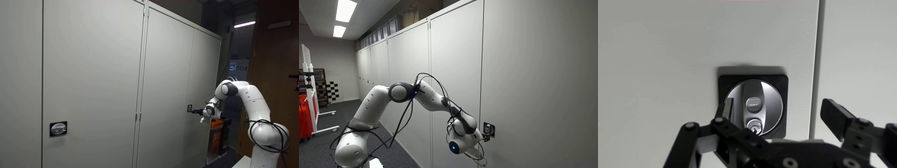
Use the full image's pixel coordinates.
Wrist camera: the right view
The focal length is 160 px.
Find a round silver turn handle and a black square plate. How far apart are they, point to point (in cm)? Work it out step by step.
Round silver turn handle: at (754, 105), depth ≈ 18.9 cm
Black square plate: at (781, 82), depth ≈ 19.6 cm
Gap across the image ≈ 4.4 cm
Depth gap = 19.6 − 18.9 = 0.7 cm
Straight-line distance = √(gap across the image² + depth gap²) = √(4.4² + 0.7²) = 4.5 cm
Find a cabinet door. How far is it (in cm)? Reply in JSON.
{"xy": [668, 58], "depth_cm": 18.9}
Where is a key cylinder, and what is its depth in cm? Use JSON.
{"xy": [755, 125], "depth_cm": 19.1}
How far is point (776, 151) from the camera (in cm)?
7.9
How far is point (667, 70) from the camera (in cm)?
19.1
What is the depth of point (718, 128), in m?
0.11
